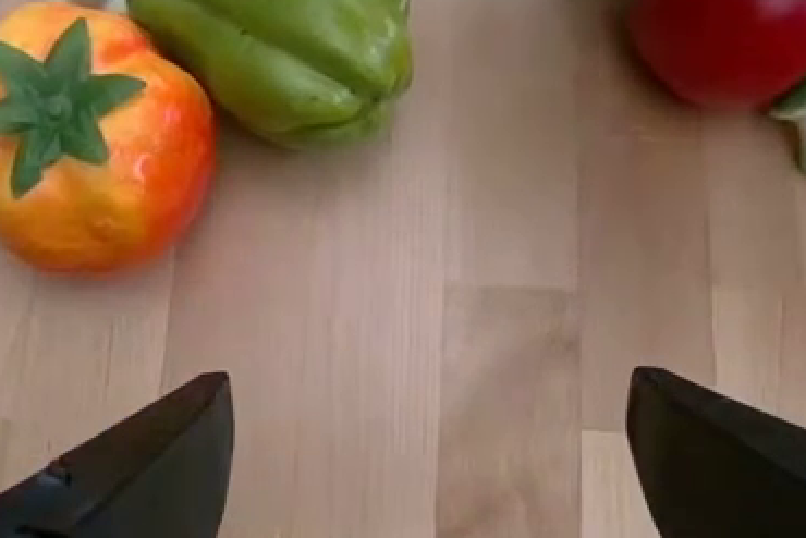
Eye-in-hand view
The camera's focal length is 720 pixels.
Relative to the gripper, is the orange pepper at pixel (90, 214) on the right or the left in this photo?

Left.

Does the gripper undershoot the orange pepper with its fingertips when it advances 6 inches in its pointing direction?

No.

